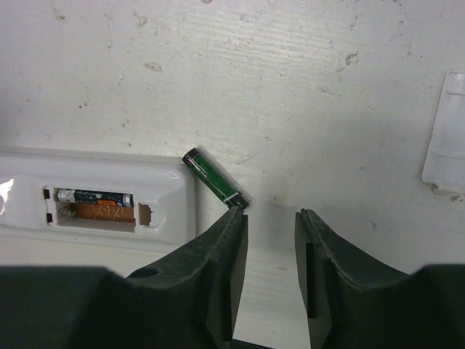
How much do the fingers need to go left or right to get in line with the dark cylindrical battery at (67, 195)? Use a full sentence. Seen from the wrist camera, the dark cylindrical battery at (67, 195) is offset from the fingertips by 4.3 inches to the left.
Question for the scene: gripper goes 1.4 inches ahead in its facing direction — is the dark cylindrical battery at (67, 195) still beyond it? No.
If we only count the gripper's forward direction, how far is the green battery at (198, 163) from the fingertips? Use a full sentence. Along the gripper's pointing direction, the green battery at (198, 163) lies ahead of the fingertips by 1.2 inches.
Is the gripper to the left of the green battery at (198, 163) in the image? No.
